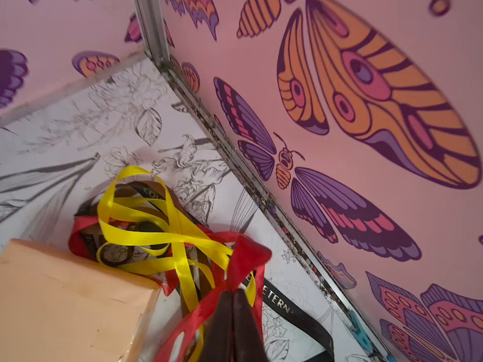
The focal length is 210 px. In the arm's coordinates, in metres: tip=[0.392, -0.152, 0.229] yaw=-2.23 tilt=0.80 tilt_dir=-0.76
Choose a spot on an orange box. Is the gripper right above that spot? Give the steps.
Orange box: at (58, 314)
Where the gripper would land: (232, 302)
Error right in the image ~ -0.165 m
Error up in the image ~ -0.033 m
Image right, in the arm's axes = (cos(yaw), sin(yaw)) = (cos(-2.23), sin(-2.23)) = (-0.612, -0.790)
Image up, in the arm's axes = (-sin(yaw), cos(yaw)) = (0.790, -0.612)
Move = error right * image right + error up * image up = -0.165 * (-0.612, -0.790) + (-0.033) * (0.790, -0.612) = (0.075, 0.151) m
Goal = tip + move = (0.392, -0.152) + (0.075, 0.151) = (0.467, -0.001) m
Length of the move = sqrt(0.075**2 + 0.151**2) = 0.169 m
Lined up (within 0.02 m)? 0.169 >= 0.02, so no
